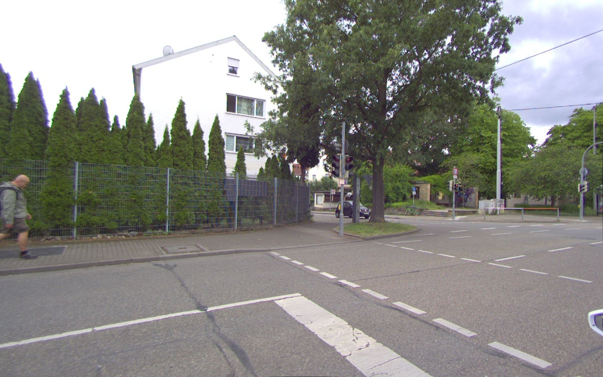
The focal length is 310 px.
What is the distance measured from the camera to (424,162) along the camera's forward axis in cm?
4806

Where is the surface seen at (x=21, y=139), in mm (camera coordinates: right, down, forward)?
(-7459, -1307, 8156)

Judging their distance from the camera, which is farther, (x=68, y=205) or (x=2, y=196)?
(x=68, y=205)

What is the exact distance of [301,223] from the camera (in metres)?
15.1

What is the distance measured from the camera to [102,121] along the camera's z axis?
9.28m

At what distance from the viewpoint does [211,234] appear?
32.6ft

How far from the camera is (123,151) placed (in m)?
9.64

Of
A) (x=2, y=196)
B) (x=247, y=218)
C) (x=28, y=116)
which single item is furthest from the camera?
(x=247, y=218)

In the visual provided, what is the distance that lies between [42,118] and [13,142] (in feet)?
3.32

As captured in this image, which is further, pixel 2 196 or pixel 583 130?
pixel 583 130

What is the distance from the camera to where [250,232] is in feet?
35.9

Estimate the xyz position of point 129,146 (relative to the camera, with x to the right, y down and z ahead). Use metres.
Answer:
(-5.42, -1.32, 9.61)

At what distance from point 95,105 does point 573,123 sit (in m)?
48.2

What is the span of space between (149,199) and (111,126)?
2.42 metres

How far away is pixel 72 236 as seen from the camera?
870cm

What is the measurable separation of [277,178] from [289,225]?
2161 millimetres

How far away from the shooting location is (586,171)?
26.5m

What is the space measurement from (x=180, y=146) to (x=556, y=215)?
3052 centimetres

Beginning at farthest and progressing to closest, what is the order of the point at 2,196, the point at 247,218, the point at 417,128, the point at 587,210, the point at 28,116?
the point at 587,210, the point at 247,218, the point at 417,128, the point at 28,116, the point at 2,196

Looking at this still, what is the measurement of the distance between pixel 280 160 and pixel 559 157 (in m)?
28.1

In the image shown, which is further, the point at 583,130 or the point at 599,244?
the point at 583,130

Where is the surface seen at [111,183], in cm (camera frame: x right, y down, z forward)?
(-575, -22, 925)

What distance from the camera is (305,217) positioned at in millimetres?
17760
